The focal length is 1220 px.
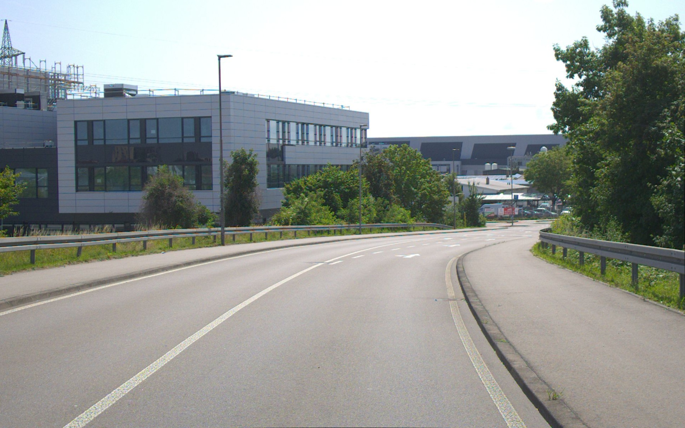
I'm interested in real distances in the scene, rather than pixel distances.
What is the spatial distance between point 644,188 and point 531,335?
80.5ft

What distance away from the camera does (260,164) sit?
235ft

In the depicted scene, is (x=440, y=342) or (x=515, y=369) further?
(x=440, y=342)

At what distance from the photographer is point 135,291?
21.6 meters

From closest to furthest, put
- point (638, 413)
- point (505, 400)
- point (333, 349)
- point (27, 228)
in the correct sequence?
point (638, 413), point (505, 400), point (333, 349), point (27, 228)

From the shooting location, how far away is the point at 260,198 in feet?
234

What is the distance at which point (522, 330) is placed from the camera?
14157 millimetres

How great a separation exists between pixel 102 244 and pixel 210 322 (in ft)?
68.2

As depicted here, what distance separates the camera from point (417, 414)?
8871 millimetres

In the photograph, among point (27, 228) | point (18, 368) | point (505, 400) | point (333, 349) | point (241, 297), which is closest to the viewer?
point (505, 400)

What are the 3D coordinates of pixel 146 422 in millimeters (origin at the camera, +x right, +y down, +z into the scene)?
(-1357, 1478, 8543)

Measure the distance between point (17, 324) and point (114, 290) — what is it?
21.0 ft

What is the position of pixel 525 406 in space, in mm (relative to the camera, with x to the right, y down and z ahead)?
(1405, 1483, 9276)

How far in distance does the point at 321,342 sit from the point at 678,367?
4296mm

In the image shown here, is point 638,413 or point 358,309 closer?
point 638,413

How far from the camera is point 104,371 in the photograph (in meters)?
11.0

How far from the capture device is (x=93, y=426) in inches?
326

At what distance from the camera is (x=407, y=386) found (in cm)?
1023

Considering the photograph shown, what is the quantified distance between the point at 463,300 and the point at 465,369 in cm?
869

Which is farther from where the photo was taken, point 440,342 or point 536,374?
point 440,342

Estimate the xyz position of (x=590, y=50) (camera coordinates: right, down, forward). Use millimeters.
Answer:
(10555, -6649, 51539)

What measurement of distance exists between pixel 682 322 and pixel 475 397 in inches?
222

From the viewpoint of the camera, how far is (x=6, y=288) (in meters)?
20.3
